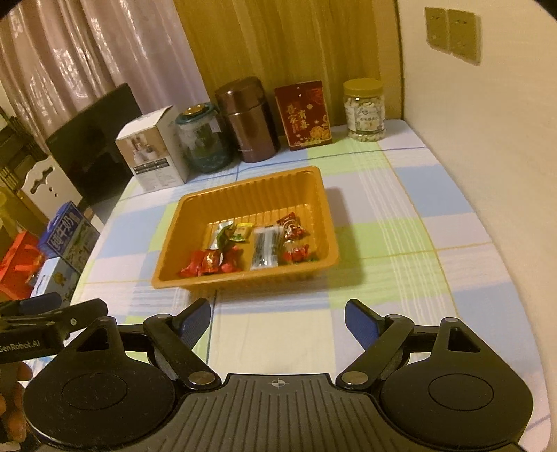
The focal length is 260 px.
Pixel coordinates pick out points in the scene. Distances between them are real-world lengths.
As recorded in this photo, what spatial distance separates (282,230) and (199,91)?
1275mm

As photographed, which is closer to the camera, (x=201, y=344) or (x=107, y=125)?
(x=201, y=344)

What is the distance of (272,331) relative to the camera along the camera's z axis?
1.106 feet

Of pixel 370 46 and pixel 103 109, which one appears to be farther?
pixel 103 109

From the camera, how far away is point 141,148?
537mm

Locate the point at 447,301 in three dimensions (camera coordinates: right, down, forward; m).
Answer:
(0.232, 0.085, 0.295)

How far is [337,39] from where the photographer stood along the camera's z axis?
0.465 m

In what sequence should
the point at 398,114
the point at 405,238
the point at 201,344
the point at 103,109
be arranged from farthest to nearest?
the point at 103,109, the point at 398,114, the point at 405,238, the point at 201,344

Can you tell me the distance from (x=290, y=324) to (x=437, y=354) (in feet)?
0.954

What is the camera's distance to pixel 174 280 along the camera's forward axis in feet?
1.142

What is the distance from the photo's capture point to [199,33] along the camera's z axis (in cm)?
44.4

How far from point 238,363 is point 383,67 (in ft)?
2.304

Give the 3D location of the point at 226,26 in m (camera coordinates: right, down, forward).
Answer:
(-0.118, -0.486, 0.436)

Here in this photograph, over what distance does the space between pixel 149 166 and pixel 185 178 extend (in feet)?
0.332

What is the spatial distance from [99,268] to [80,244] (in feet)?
1.644

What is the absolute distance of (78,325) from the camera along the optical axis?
14.0 cm

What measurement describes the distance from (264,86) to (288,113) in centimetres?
11.5

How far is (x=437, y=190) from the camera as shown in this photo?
425 mm

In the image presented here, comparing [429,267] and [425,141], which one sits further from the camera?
[425,141]

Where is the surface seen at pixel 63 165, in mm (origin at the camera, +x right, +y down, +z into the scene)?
(-859, -298, 747)

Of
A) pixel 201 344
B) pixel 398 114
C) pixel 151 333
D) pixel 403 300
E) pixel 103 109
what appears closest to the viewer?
pixel 151 333

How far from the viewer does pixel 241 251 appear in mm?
439

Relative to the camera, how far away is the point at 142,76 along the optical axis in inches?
45.72
